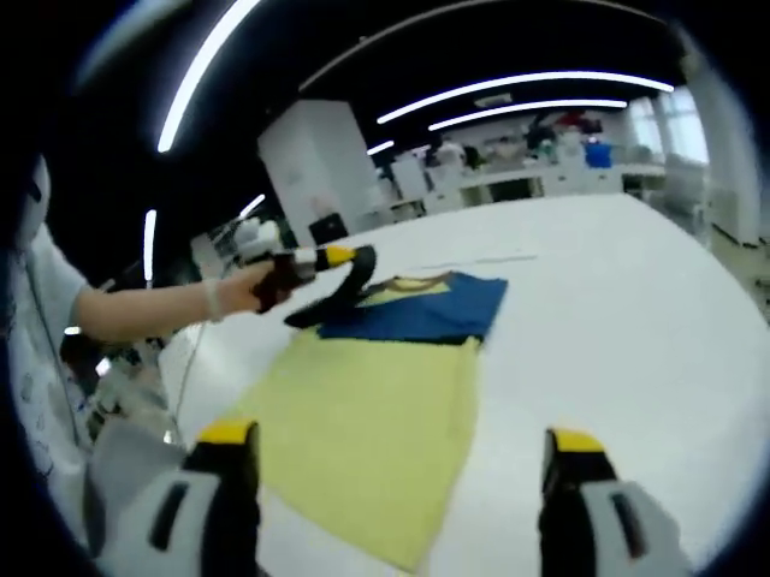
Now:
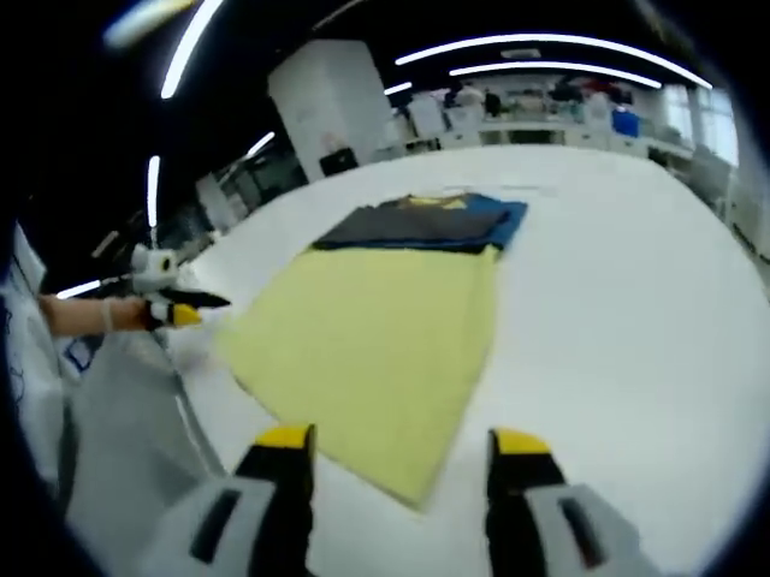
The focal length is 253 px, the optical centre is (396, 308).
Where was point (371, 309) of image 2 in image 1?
[363, 407]
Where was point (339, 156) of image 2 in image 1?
[328, 222]
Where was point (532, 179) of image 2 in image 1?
[512, 247]
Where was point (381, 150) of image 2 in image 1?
[368, 215]
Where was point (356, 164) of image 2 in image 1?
[345, 231]
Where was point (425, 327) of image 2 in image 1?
[412, 426]
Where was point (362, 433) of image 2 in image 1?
[362, 519]
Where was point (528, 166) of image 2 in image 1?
[508, 230]
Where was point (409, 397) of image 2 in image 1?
[401, 489]
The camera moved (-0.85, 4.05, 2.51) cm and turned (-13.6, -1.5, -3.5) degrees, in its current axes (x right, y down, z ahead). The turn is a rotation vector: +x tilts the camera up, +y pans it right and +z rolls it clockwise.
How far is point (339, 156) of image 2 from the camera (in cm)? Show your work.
Match in image 1: (328, 222)
Lens distortion: too large to triangulate
Depth by eye ~ 234.0 cm
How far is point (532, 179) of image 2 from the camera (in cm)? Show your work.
Match in image 1: (512, 247)
Lens distortion: too large to triangulate
Depth by eye ~ 41.3 cm
